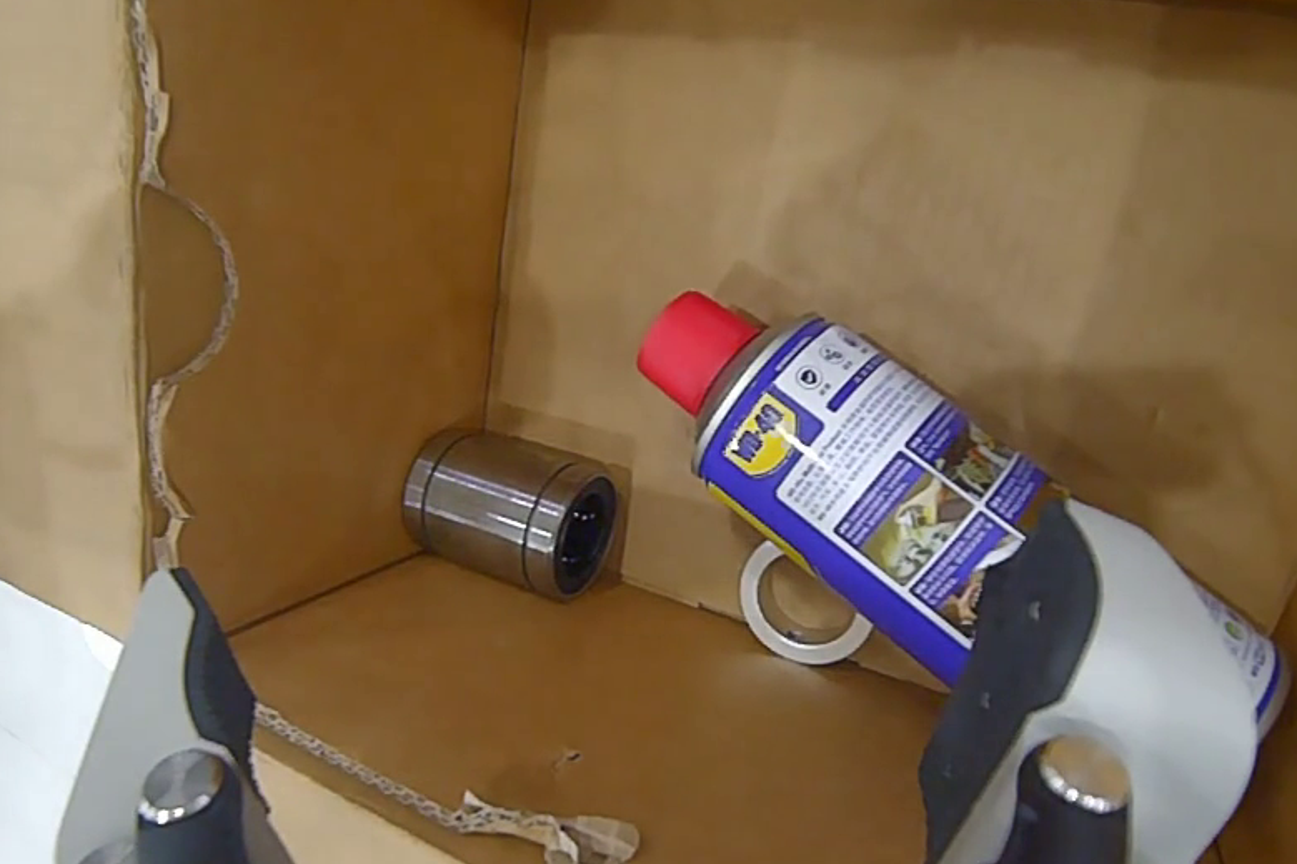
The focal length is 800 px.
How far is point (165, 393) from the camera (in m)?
0.22
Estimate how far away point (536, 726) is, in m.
0.23
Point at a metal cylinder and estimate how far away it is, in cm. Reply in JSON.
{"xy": [526, 515], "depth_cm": 28.6}
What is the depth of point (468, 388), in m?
0.33
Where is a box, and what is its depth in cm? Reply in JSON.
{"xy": [1244, 87], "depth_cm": 19.6}
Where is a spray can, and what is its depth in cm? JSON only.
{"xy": [823, 441], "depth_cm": 21.4}
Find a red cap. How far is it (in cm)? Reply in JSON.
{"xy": [698, 337], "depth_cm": 24.1}
